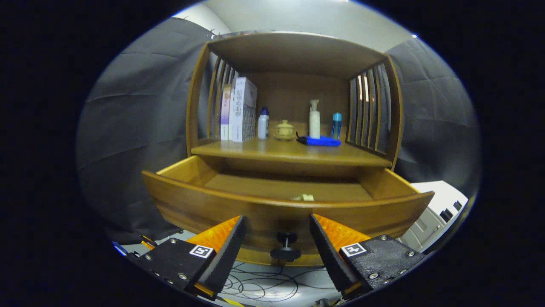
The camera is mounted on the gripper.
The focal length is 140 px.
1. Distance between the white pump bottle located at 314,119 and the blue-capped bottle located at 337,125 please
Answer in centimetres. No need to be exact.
It comes to 9 centimetres.
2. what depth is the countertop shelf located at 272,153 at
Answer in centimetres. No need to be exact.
32 centimetres from the camera.
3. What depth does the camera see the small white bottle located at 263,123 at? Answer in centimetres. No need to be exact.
Depth: 49 centimetres.
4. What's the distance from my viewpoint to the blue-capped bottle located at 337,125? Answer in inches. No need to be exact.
Approximately 20 inches.
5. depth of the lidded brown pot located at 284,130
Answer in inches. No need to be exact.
The depth is 20 inches.
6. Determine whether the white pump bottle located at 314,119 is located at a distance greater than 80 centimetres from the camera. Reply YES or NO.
NO
